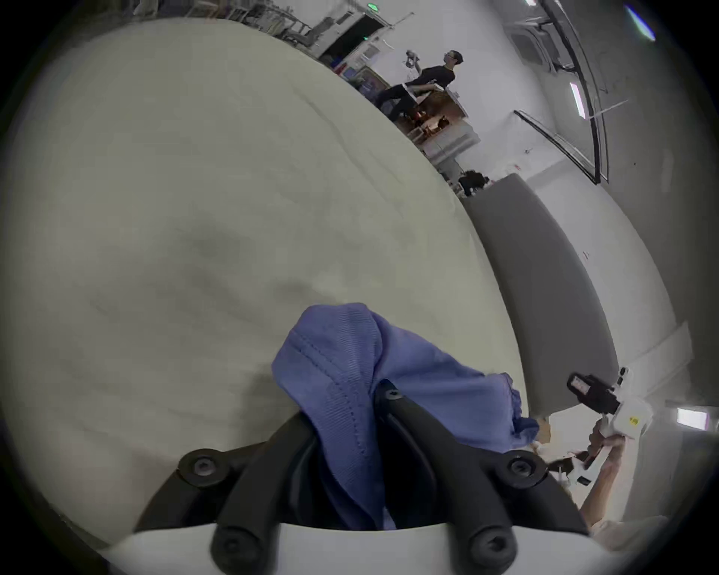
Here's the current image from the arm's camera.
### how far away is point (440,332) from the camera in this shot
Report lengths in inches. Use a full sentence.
From the lens, point (440,332) is about 11.3 in away.

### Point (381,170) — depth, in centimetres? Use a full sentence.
The camera sees point (381,170) at a depth of 38.2 cm.

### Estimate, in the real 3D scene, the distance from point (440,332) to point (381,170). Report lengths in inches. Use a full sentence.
The estimated distance from point (381,170) to point (440,332) is 12.7 in.

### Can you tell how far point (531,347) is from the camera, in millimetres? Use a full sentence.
Point (531,347) appears at a camera distance of 787 mm.

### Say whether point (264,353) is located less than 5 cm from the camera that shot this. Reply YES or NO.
NO

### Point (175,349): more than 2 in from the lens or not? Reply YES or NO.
YES

